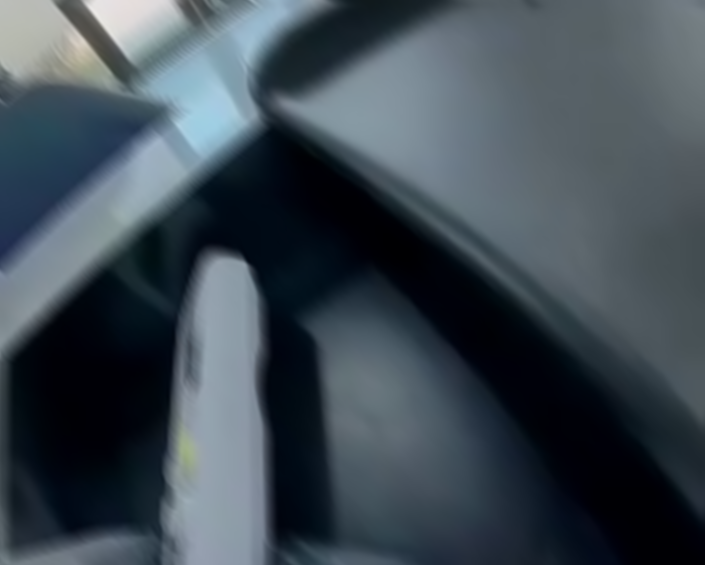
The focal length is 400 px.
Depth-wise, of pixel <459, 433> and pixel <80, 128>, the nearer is pixel <459, 433>.
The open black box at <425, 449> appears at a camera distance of ten centimetres.
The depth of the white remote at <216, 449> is nine centimetres.
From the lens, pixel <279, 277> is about fourteen centimetres away.
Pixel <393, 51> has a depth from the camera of ten centimetres.
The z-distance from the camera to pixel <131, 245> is eleven centimetres.
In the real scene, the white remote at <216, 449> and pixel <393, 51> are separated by eleven centimetres, point to point.
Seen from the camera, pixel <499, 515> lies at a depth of nine centimetres.
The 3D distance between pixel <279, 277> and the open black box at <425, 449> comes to eight centimetres.
